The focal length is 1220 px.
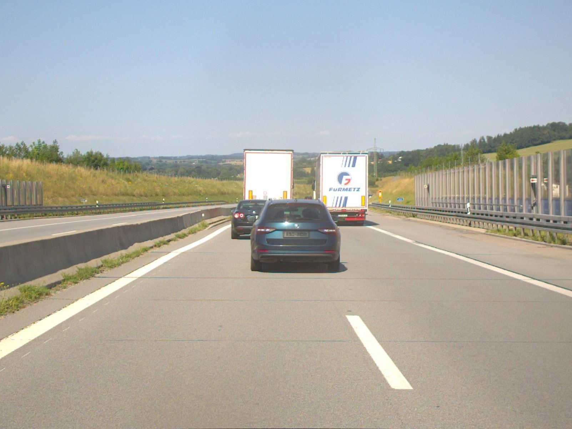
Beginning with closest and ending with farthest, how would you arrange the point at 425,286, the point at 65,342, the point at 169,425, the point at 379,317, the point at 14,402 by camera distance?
the point at 169,425
the point at 14,402
the point at 65,342
the point at 379,317
the point at 425,286

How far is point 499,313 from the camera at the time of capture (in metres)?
16.0

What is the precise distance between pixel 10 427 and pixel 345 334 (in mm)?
6008

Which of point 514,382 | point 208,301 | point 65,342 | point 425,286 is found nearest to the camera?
point 514,382

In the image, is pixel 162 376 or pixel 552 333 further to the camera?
pixel 552 333

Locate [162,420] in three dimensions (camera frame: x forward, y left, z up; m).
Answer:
(8.28, 0.84, -1.38)

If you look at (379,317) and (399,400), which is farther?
(379,317)

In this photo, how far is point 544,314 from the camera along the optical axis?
51.9 ft

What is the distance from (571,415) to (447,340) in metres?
4.35

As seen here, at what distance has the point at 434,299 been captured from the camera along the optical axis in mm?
18039

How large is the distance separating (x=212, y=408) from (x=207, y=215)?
4848 cm

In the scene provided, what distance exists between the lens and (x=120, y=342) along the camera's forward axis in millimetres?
12614

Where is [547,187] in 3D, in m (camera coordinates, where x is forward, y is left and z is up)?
(50.94, -10.87, 1.11)

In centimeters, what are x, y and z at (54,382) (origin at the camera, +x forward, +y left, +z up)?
(998, 189, -136)

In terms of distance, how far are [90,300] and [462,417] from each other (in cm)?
962

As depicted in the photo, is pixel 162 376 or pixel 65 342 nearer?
pixel 162 376

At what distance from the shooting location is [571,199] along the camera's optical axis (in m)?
45.8

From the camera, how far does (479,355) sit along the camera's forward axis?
38.9 ft

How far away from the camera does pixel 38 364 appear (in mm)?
10968

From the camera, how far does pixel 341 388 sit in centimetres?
979

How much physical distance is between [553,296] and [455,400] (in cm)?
992

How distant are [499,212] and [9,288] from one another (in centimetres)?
4158

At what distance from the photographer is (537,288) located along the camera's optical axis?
20376mm
